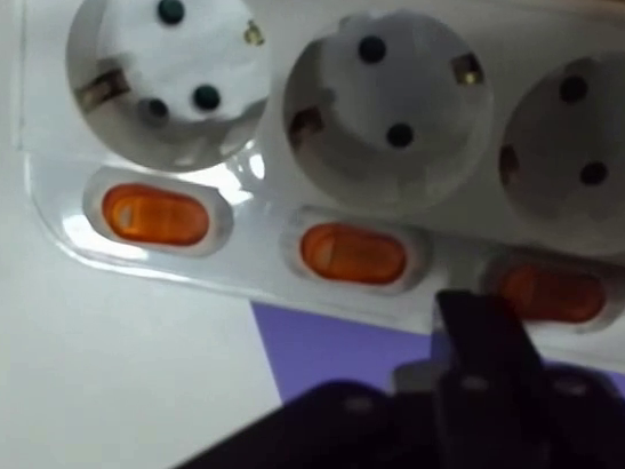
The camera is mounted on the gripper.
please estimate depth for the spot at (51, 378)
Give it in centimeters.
Around 23.7cm.

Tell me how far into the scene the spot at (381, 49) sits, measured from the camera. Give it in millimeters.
Around 171mm.

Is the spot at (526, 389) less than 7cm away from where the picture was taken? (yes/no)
No.

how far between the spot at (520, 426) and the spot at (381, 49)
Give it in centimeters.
Around 8.6cm.

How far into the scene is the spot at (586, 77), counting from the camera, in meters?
Around 0.169m.

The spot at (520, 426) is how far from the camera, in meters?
Around 0.116m.

